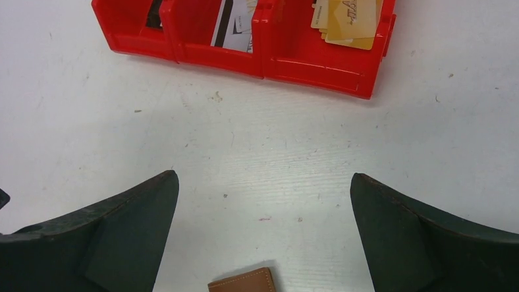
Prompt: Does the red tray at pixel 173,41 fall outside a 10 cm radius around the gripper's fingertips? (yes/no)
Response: Yes

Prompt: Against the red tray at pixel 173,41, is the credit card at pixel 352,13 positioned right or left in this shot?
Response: right

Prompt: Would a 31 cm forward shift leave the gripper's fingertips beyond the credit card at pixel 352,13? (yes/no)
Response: Yes

